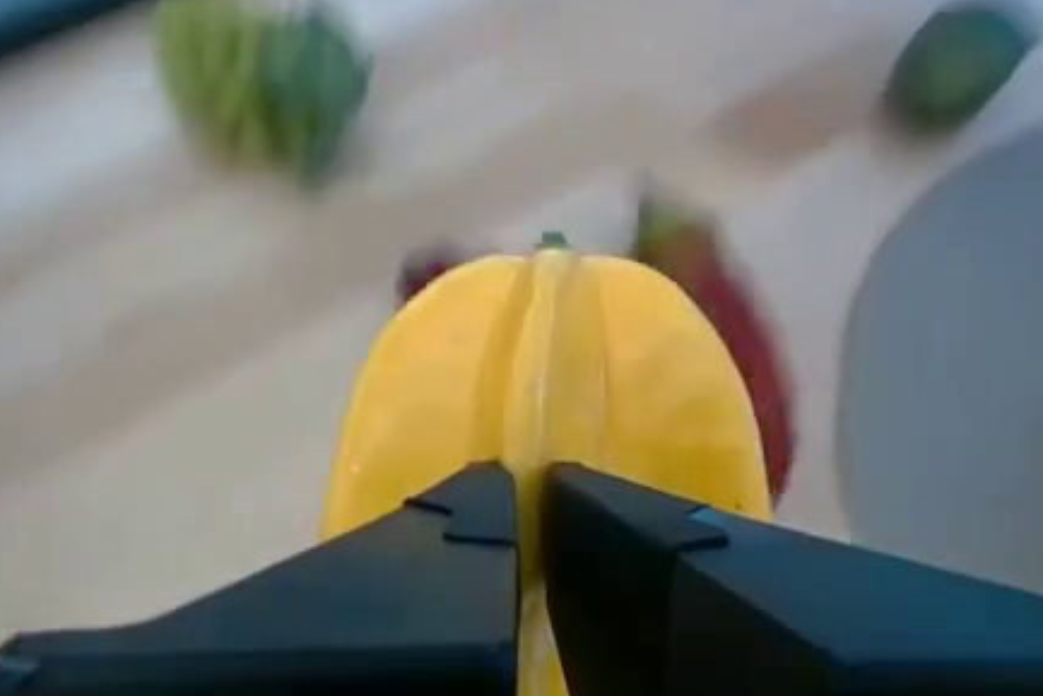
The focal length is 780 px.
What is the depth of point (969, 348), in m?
0.335
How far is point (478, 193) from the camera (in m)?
0.376
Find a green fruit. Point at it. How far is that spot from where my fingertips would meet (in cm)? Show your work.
Where the fingertips would meet: at (524, 511), depth ≈ 11.0 cm
Green fruit: at (962, 56), depth ≈ 34.9 cm
Ahead = object depth - fingertip depth = 34.9 - 11.0 = 23.9 cm
Right of the fingertips ≈ 22.1 cm
Down from the fingertips ≈ -16.3 cm
Straight-line distance = √(ahead² + right² + down²) = √(23.9² + 22.1² + (-16.3)²) = 36.4 cm
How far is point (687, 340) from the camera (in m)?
0.128
